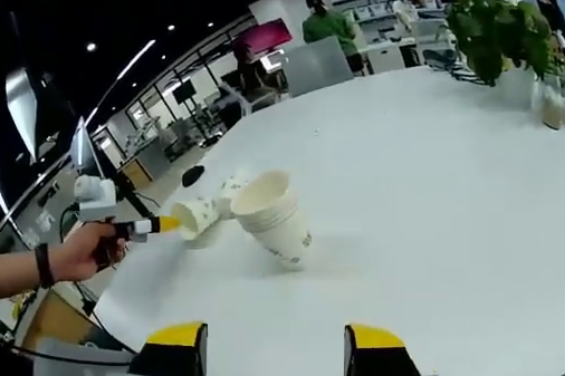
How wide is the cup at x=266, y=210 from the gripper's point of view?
Roughly 5.7 cm.
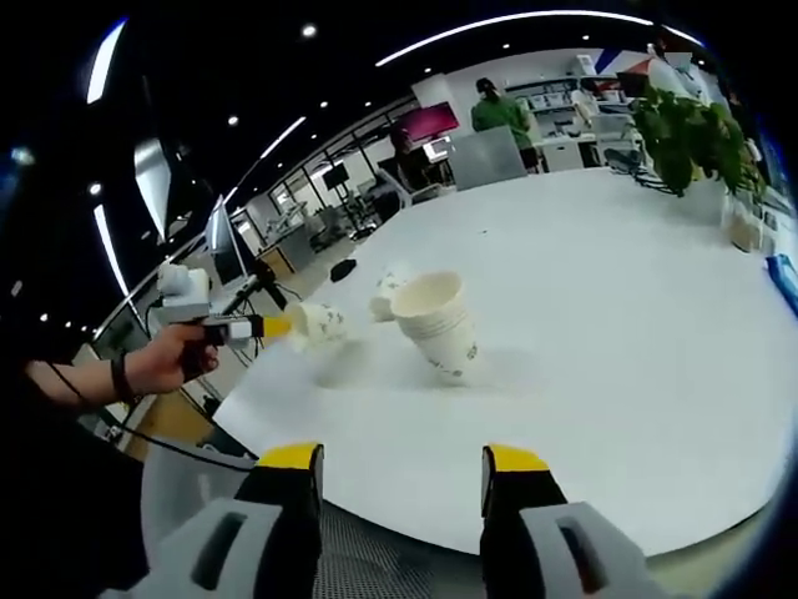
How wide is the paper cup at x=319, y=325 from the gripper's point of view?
Roughly 5.7 cm.
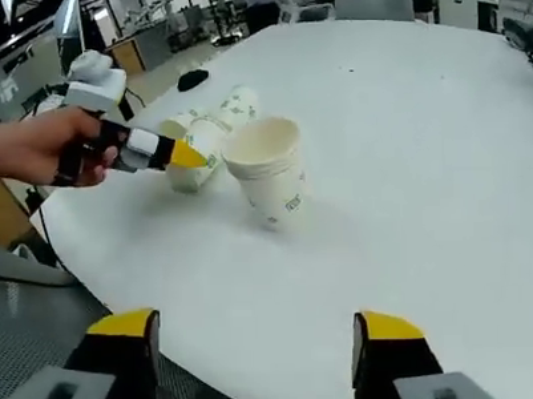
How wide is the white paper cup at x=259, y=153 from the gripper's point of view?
Roughly 5.7 cm.
